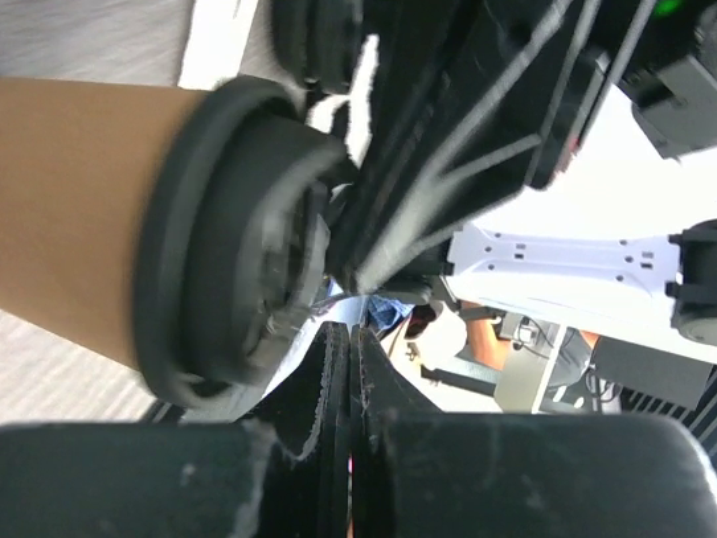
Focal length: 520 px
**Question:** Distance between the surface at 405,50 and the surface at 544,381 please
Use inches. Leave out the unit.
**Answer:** 44.1

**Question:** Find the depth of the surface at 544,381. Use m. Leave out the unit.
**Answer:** 1.144

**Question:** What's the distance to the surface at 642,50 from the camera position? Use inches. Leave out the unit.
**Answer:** 8.7

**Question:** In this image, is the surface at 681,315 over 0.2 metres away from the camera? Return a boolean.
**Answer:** True

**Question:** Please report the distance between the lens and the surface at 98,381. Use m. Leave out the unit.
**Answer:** 0.240

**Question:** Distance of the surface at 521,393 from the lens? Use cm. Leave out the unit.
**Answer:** 121.1

